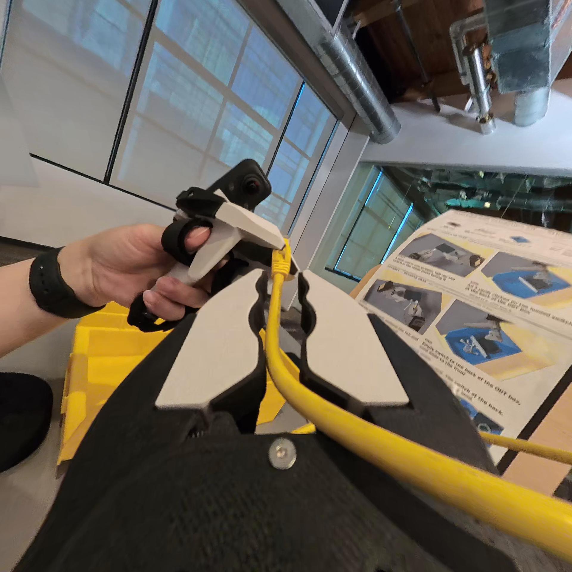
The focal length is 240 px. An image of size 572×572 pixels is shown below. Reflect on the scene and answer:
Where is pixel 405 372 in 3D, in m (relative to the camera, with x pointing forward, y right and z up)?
(0.072, 0.036, -0.026)

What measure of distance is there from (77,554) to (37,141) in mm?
2941

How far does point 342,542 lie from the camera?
3.9cm

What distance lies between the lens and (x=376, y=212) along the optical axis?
4.808m

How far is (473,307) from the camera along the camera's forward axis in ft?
1.205

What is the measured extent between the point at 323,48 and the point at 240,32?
35.09 inches

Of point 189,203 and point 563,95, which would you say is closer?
point 189,203

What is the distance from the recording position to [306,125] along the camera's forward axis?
10.425 ft

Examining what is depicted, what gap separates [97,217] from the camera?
226.9cm

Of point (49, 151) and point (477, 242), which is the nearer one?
point (477, 242)

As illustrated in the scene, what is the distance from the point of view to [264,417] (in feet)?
1.303

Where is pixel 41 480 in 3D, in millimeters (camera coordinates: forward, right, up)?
(227, -231, -183)

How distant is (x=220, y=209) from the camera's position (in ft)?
0.539

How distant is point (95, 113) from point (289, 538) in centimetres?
297.4

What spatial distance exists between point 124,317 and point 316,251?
3258 millimetres

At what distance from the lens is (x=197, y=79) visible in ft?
7.687

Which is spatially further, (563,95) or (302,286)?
(563,95)

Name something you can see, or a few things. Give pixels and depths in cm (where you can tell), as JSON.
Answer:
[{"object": "plug", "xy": [281, 261], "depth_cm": 14.7}, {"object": "instruction board", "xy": [464, 294], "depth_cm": 38.3}, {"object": "cord", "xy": [273, 309]}, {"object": "yellow bin", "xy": [102, 356], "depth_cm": 38.6}]
